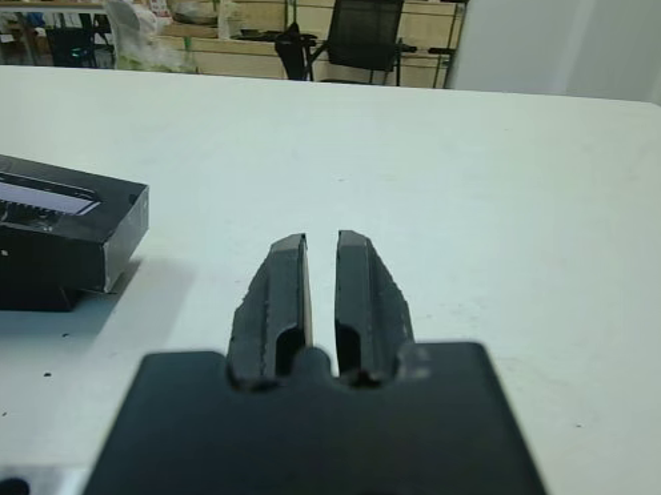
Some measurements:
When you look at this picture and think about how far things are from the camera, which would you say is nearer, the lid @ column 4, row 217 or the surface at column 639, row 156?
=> The lid @ column 4, row 217
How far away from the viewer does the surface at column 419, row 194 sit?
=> About 0.29 m
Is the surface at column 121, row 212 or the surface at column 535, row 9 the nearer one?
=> The surface at column 121, row 212
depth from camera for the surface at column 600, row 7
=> About 2.23 m
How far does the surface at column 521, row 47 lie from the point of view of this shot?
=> About 2.38 m
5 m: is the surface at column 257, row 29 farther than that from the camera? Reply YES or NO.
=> NO
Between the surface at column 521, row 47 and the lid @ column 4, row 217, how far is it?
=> About 2.81 m
